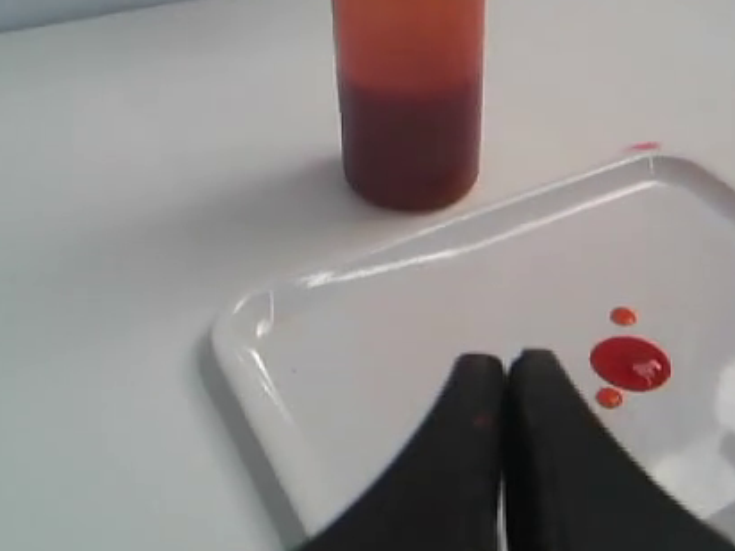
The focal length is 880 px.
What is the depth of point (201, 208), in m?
0.421
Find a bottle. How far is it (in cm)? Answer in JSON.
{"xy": [408, 25], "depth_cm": 36.6}
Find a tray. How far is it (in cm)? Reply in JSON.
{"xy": [244, 364], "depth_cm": 33.6}
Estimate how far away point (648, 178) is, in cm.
45.2
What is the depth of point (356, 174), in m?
0.429
